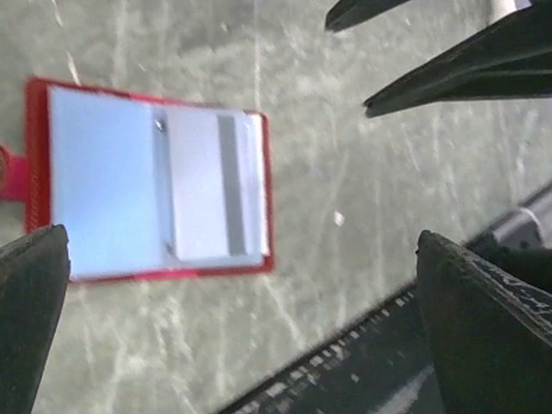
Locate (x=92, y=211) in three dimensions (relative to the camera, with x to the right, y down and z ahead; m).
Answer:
(-0.094, 0.002, 0.306)

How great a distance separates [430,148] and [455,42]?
0.439 ft

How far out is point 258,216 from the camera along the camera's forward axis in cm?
38.0

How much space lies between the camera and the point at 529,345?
0.289 ft

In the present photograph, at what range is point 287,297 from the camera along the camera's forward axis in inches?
15.96

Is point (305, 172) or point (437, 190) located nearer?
point (305, 172)

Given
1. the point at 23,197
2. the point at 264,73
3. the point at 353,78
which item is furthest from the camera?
the point at 353,78

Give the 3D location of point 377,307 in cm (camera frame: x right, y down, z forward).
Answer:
(7.8, 7.7, 47.3)

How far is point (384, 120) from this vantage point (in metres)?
0.503

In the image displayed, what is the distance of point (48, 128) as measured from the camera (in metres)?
0.295

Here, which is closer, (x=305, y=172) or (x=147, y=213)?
(x=147, y=213)

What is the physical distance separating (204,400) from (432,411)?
22.4 cm

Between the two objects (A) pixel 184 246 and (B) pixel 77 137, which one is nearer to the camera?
(B) pixel 77 137

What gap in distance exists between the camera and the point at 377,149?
492 millimetres

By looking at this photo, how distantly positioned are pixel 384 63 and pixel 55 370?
1.177 feet

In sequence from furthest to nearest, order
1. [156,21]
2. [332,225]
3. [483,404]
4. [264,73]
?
[332,225]
[264,73]
[156,21]
[483,404]

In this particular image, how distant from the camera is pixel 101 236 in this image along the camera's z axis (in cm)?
30.8

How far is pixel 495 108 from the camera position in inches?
25.40

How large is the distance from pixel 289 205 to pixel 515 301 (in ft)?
1.048

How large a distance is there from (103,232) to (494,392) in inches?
9.53

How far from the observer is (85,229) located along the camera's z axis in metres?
0.302

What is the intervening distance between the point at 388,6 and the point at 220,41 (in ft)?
0.603

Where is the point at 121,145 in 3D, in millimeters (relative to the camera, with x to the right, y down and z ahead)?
(-83, -33, 322)
